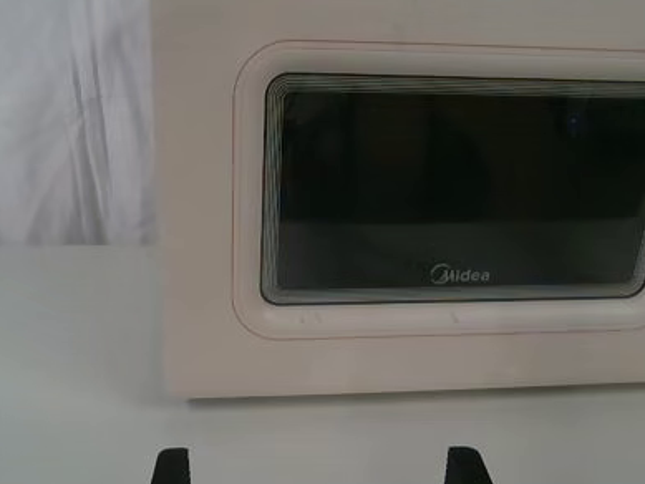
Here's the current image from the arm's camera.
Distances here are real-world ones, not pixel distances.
If I drew a straight line from point (493, 353) to point (443, 163), how long would it be? Say it as you would aloud.
Answer: One hundred twenty-two millimetres
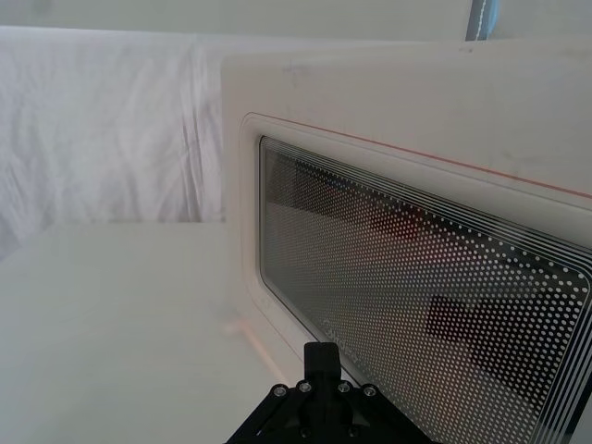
If I drew a straight line from point (154, 345) to point (330, 148), how long would it be? Say it as you would aloud.
Answer: Two hundred seventy millimetres
